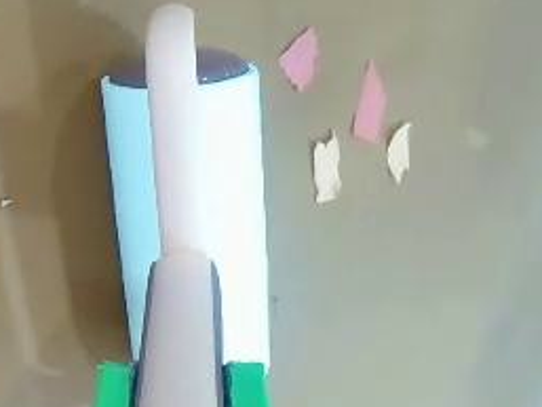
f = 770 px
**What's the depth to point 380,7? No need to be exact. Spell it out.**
thirty-four centimetres

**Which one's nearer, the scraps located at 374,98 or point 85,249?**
point 85,249

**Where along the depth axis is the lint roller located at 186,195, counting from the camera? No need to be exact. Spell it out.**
sixteen centimetres

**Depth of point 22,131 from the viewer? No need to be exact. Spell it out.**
twenty centimetres

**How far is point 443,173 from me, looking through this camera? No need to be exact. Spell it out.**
forty-two centimetres

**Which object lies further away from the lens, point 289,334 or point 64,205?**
point 289,334

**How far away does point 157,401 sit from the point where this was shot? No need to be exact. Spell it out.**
twelve centimetres

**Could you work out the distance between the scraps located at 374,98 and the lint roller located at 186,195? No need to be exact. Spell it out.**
twenty-one centimetres

